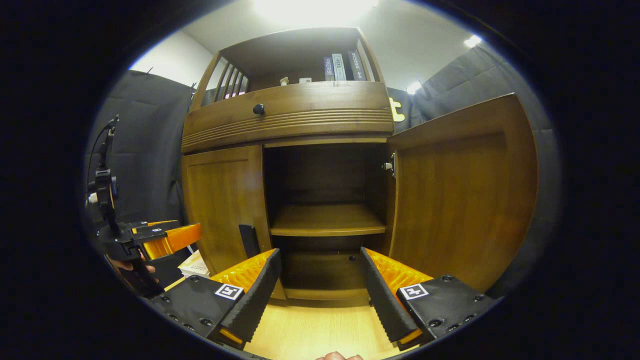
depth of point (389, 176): 32.9 cm
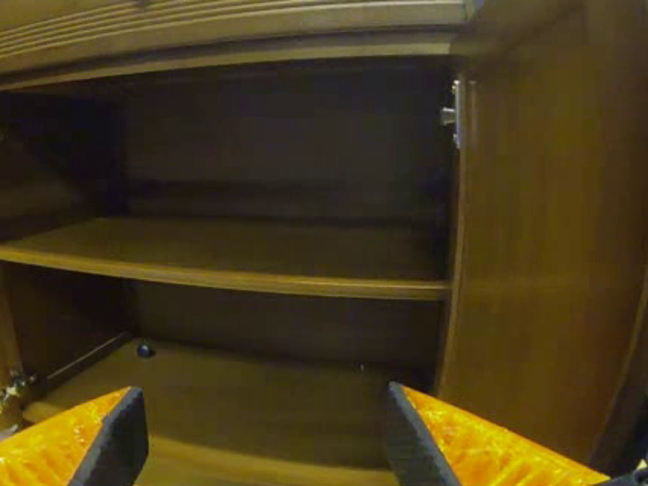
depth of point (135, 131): 78.7 cm
